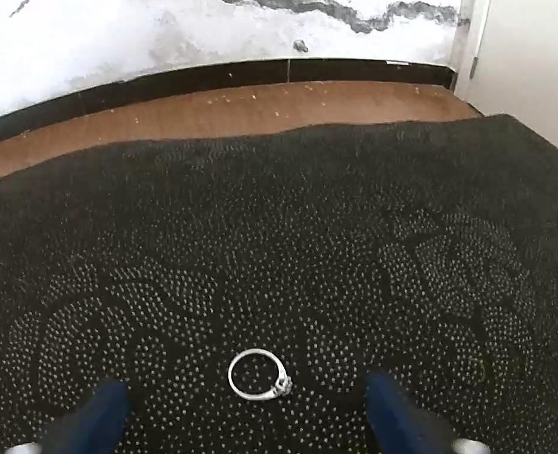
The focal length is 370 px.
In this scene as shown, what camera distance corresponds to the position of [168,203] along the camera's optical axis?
0.18 metres

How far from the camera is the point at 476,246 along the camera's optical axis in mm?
168

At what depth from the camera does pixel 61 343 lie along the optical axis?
117mm

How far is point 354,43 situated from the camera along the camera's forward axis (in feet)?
4.34

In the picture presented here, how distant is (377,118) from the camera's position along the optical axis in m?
1.22

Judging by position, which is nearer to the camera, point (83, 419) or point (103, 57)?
point (83, 419)

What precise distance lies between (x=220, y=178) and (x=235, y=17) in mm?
1198

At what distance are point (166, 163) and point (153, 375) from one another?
126 millimetres

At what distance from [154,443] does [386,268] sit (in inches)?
4.49

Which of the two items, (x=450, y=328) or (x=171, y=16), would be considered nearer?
(x=450, y=328)

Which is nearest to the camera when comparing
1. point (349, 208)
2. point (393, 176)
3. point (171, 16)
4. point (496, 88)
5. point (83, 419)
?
point (83, 419)

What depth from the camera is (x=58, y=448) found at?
62 millimetres

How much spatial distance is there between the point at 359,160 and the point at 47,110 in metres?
1.33

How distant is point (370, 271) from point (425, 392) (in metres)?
0.06

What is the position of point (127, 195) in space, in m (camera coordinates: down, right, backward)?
(-0.018, -0.078, -0.179)

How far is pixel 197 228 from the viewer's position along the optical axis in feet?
0.54

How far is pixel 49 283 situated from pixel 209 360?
0.271 ft

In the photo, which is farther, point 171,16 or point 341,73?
point 341,73

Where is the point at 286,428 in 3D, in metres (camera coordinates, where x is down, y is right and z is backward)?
(0.063, 0.003, -0.103)

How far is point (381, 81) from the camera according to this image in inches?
57.52

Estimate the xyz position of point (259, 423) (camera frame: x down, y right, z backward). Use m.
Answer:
(0.061, -0.005, -0.103)

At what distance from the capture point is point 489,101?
1.31 m

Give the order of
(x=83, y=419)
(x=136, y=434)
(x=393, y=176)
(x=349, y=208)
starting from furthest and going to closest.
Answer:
(x=393, y=176) > (x=349, y=208) > (x=136, y=434) > (x=83, y=419)
